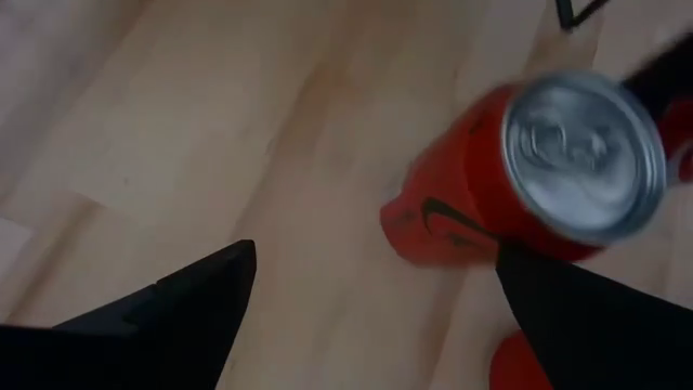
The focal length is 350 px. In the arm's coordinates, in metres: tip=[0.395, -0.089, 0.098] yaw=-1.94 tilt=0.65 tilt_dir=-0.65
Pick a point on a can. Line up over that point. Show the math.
Can: at (539, 174)
Going straight down, the gripper lands at: (332, 277)
Error right in the picture ≈ 0.039 m
Error up in the picture ≈ 0.021 m
Picture right, in the arm's axes = (cos(yaw), sin(yaw)) = (cos(-1.94), sin(-1.94)) = (-0.361, -0.933)
Picture up, in the arm's axes = (-sin(yaw), cos(yaw)) = (0.933, -0.361)
Move = error right × picture right + error up × picture up = 0.039 × (-0.361, -0.933) + 0.021 × (0.933, -0.361) = (0.006, -0.044) m
Target = tip + move = (0.395, -0.089) + (0.006, -0.044) = (0.401, -0.133) m
Distance to move = √(0.006² + (-0.044)²) = 0.044 m
Lined up before the move (within 0.02 m)? 0.044 ≥ 0.02, so no
